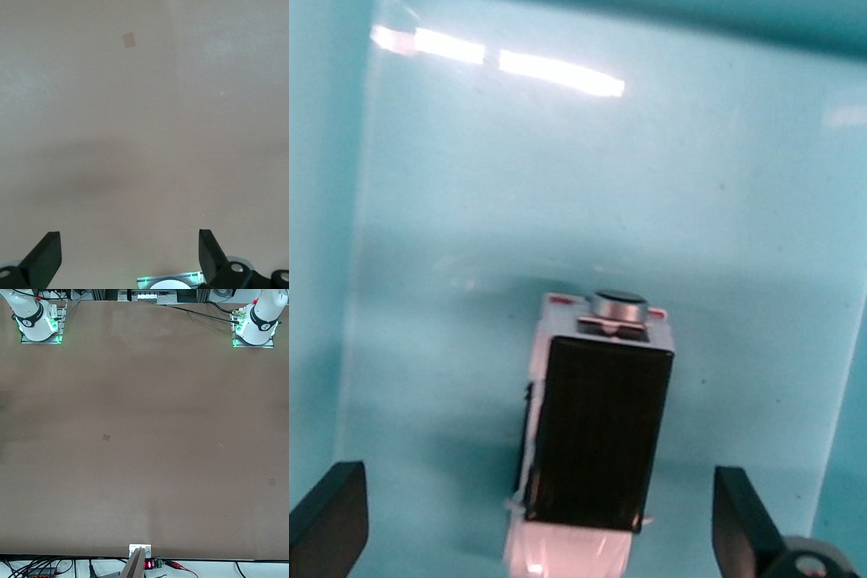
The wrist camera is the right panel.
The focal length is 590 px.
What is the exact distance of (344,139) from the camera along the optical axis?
21.6 cm

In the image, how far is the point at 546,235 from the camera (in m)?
0.24

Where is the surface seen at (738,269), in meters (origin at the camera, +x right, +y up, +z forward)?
(0.069, 0.009, 0.253)

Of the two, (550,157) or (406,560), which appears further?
(406,560)

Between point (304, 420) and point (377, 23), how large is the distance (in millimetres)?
153

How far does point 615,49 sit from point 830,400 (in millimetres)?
182

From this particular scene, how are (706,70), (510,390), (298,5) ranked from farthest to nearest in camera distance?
(510,390) → (706,70) → (298,5)

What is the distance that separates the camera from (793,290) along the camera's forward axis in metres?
0.26

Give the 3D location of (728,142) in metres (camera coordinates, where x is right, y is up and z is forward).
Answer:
(0.062, 0.061, 0.241)

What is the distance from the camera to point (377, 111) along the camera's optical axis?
23.0cm

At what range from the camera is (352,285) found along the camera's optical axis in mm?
244

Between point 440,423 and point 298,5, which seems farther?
point 440,423

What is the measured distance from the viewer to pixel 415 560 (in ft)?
0.89

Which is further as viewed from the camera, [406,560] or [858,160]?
[406,560]

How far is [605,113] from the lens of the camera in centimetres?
23.6

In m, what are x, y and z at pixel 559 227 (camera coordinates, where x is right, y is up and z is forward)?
(-0.008, 0.025, 0.245)

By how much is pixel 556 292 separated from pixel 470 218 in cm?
4.7

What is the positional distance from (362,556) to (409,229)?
0.15 m

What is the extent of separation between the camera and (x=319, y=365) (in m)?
0.23

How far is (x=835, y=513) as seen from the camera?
0.27 meters

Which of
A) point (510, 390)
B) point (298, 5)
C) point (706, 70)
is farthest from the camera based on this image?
point (510, 390)

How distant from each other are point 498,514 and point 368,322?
10.4cm

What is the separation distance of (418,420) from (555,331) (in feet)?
0.31
